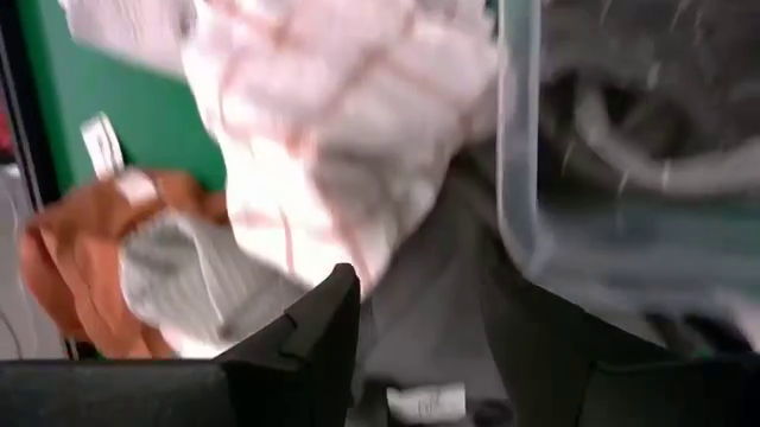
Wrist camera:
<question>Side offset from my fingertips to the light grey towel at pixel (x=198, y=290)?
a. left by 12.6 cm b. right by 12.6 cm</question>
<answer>a.</answer>
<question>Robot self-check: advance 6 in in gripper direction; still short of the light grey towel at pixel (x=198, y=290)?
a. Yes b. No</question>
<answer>b.</answer>
